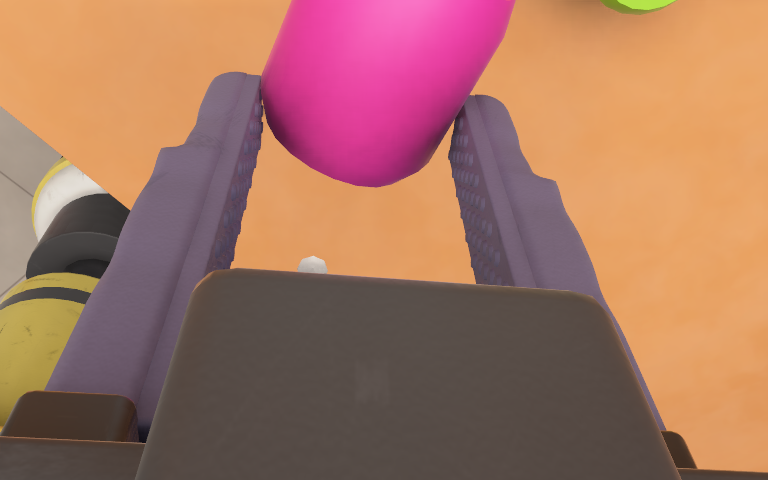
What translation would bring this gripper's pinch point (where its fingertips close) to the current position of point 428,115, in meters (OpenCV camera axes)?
(0.015, 0.003, -0.021)

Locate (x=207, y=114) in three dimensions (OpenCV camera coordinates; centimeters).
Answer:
(-3.6, -2.5, 14.0)

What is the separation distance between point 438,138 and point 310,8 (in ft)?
0.13

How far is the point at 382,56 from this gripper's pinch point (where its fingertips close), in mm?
33

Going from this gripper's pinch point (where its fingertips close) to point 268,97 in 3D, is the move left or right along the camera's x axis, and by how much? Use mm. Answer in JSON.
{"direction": "left", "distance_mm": 19}

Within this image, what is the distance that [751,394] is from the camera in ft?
1.43

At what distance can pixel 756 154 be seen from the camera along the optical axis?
13.18 inches

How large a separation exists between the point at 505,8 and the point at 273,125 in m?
0.06

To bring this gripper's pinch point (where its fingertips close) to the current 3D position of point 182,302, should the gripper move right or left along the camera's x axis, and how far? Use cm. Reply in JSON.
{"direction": "left", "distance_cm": 2.1}

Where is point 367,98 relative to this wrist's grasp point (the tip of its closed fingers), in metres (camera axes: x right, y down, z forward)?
(0.003, 0.001, -0.027)

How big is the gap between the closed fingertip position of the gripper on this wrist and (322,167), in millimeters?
21

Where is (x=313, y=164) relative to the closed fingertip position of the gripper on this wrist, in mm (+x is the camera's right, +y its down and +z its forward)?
(-9, 13, -14)

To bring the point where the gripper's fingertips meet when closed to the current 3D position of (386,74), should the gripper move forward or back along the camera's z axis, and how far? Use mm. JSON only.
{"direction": "back", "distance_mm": 30}

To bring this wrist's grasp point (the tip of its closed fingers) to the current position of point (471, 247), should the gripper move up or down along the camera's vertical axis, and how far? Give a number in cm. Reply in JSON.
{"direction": "down", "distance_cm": 3.1}

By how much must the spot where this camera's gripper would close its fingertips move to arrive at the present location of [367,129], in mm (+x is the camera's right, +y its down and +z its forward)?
(3, 7, -23)

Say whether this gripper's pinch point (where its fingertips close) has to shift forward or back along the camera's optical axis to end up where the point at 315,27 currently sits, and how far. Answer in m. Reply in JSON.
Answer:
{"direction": "back", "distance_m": 0.029}

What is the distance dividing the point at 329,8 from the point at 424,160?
4.1 centimetres

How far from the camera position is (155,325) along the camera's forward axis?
8.9 centimetres

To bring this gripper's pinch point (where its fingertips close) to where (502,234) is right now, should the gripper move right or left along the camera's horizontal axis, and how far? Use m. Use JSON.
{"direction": "right", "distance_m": 0.026}

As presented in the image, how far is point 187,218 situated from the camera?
0.11m
